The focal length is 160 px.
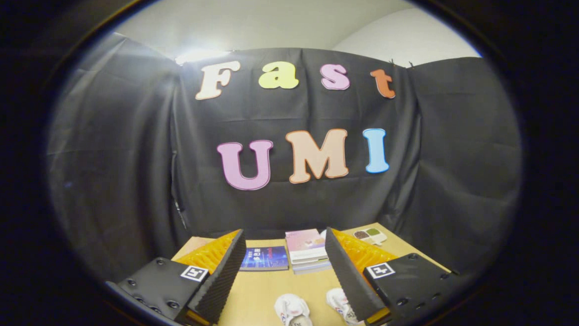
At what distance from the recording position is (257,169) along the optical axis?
2.839ft

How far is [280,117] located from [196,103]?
524 millimetres

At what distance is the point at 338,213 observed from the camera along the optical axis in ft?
2.995

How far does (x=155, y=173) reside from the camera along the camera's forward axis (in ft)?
2.257

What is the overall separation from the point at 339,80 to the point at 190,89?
956mm

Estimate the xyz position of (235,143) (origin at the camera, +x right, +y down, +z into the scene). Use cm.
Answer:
(-29.1, -12.5, 84.7)

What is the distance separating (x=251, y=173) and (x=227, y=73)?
28.61 inches

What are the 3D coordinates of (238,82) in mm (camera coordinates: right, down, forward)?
(-303, -555, 832)

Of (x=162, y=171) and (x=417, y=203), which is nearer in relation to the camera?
(x=162, y=171)

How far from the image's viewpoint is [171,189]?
2.568 feet

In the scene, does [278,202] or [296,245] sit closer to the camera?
[296,245]

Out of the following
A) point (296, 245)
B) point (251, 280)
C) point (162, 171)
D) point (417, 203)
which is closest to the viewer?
point (251, 280)

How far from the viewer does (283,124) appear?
86.5 centimetres

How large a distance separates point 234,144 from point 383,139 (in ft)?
3.021

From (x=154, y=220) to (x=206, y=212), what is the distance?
0.342 metres

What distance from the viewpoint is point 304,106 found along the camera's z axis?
2.863 ft

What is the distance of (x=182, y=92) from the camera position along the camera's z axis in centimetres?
79.5

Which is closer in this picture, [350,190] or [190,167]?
[190,167]

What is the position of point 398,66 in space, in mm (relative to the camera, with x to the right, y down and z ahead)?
(957, -989, 936)

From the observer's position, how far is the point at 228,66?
81.8 centimetres

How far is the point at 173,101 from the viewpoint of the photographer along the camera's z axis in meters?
0.783

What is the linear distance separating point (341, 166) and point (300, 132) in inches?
12.73

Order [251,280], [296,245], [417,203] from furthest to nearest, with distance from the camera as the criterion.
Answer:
[417,203] > [296,245] > [251,280]
